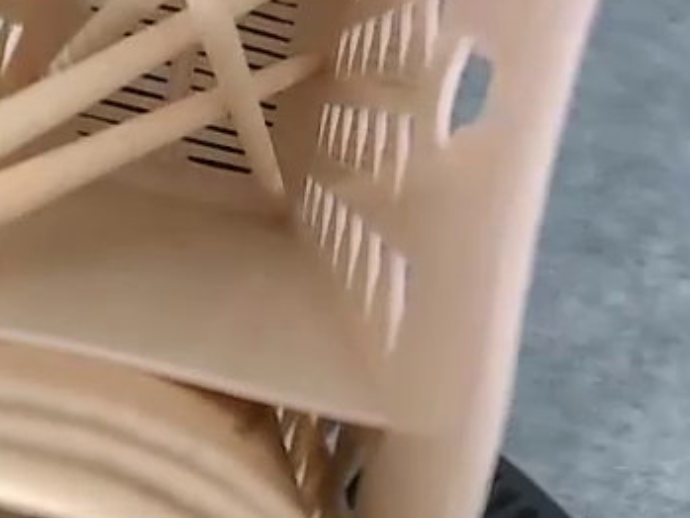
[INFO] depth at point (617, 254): 23.9 centimetres.
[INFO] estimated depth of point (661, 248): 24.0 centimetres.
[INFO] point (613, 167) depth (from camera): 23.5 centimetres.
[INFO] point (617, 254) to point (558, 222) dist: 1.9 centimetres.
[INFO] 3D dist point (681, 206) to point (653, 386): 5.0 centimetres.
